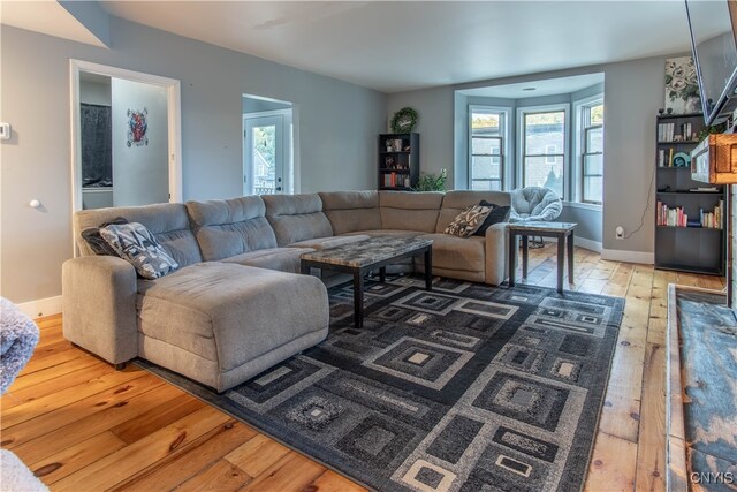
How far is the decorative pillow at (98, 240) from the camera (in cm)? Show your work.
Opposite edges: (80, 235), (128, 221)
Real size ~ 30.3 cm
Size in the image = sqrt((128 - 80)**2 + (235 - 221)**2) = 50 px
Focal length ~ 440 px
Depth = focal length * real size / size in the image = 440 * 30.3 / 50 = 266.6 cm
